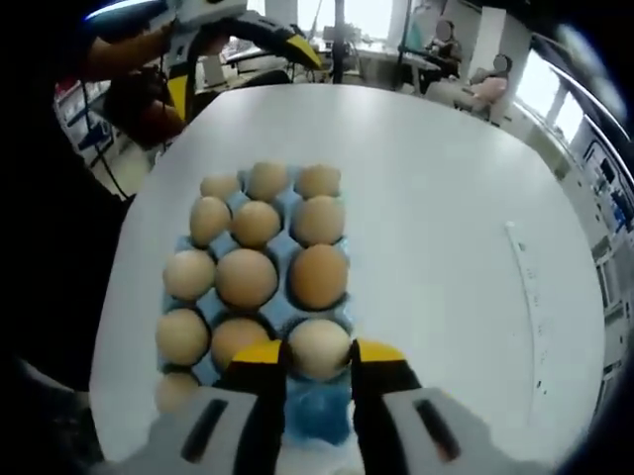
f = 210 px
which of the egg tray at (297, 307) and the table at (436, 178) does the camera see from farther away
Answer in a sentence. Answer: Of the egg tray at (297, 307) and the table at (436, 178), the more remote from the camera is the table.
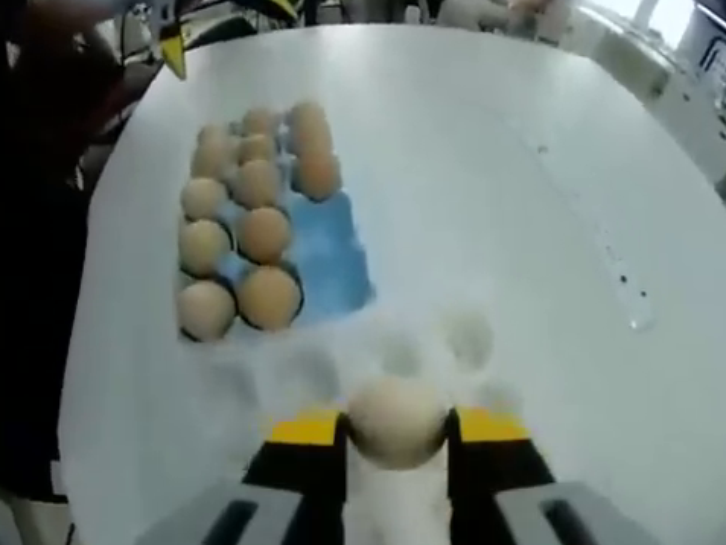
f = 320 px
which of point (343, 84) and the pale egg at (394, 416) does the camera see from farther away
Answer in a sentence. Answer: Of point (343, 84) and the pale egg at (394, 416), the more remote from the camera is point (343, 84).
